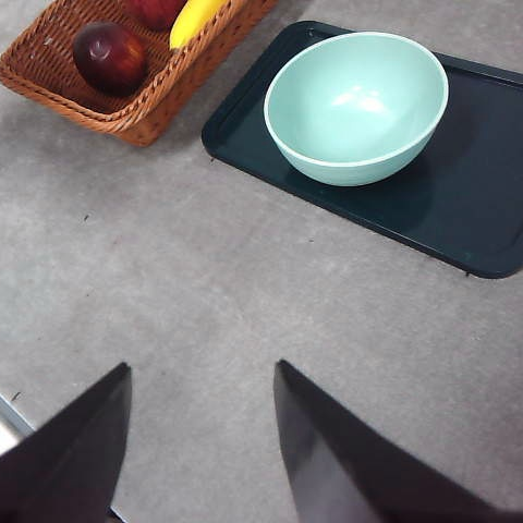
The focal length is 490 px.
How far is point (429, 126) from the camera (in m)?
0.310
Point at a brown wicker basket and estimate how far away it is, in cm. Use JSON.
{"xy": [62, 82], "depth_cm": 51.4}
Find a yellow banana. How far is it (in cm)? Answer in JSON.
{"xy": [197, 16], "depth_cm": 43.3}
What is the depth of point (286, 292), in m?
0.348
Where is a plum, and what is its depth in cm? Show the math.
Position in the image: (110, 57)
Opposite edges: (91, 86), (127, 30)
Size in the image = sqrt((127 - 91)^2 + (86 - 30)^2) = 67 px
Actual size ≈ 5.9 cm
Distance = focal length * actual size / size in the image = 490 * 5.9 / 67 = 43.1 cm
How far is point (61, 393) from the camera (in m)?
0.361
